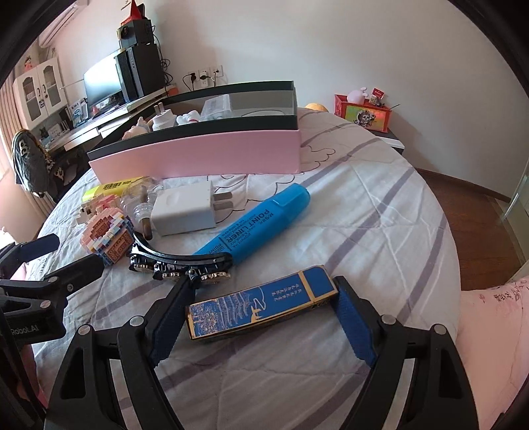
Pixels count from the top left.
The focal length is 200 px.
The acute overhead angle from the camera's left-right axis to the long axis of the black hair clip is 12 deg.
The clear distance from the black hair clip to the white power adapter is 0.4 inches.
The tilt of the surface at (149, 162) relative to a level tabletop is 89 deg.
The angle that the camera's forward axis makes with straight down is 45 deg.
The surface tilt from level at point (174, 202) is 2 deg.
